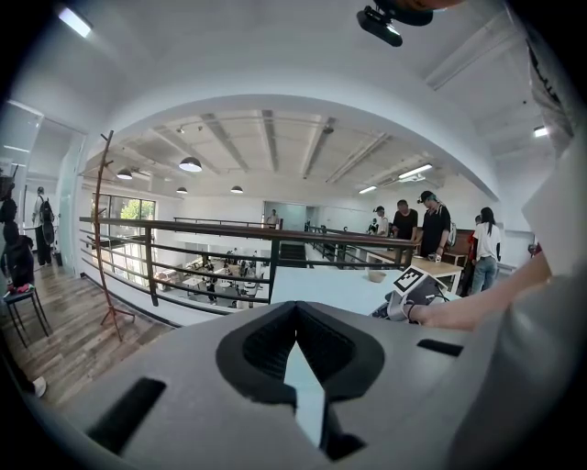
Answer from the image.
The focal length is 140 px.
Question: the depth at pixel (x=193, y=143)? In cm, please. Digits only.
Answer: 350.9

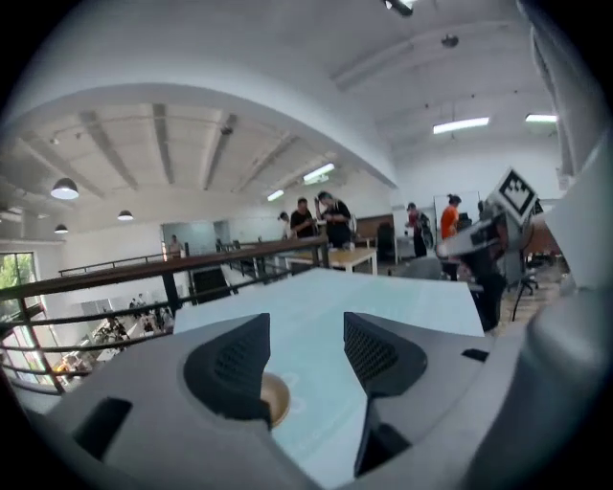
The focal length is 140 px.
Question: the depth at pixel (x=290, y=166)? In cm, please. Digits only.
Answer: 452.4

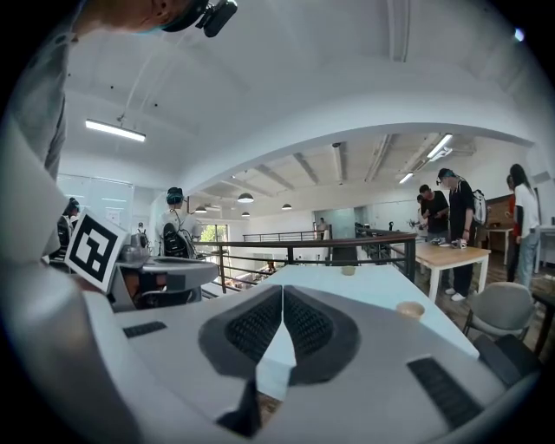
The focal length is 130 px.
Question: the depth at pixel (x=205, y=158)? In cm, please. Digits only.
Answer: 229.5

